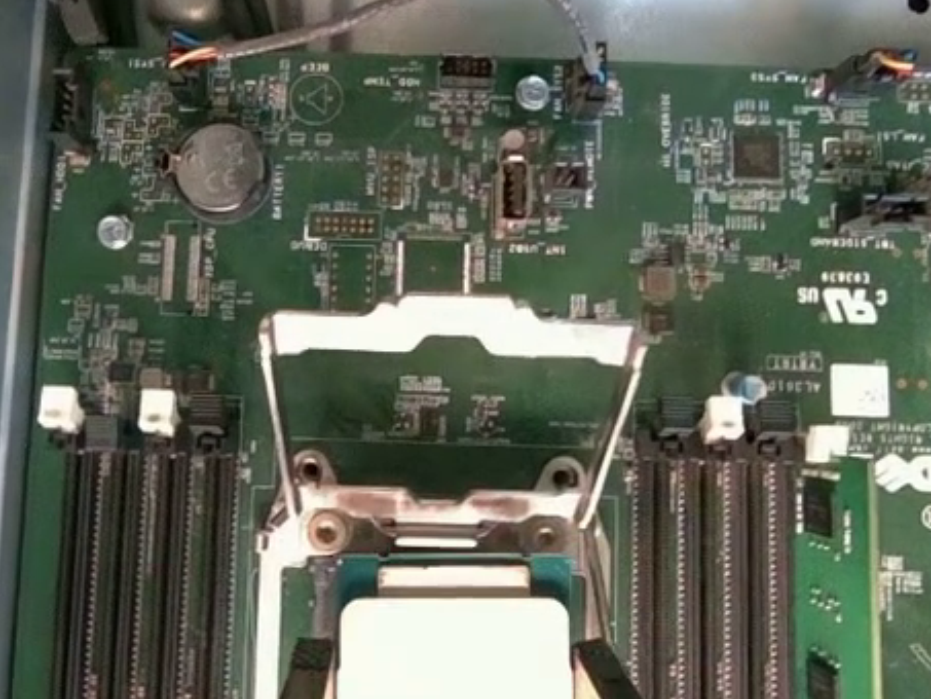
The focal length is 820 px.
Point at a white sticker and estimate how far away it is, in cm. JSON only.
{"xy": [862, 387], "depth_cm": 18.1}
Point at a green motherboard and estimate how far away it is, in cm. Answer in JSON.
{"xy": [798, 245], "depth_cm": 18.4}
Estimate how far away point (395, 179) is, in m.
0.19
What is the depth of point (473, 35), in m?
0.20
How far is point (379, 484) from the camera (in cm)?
17.9
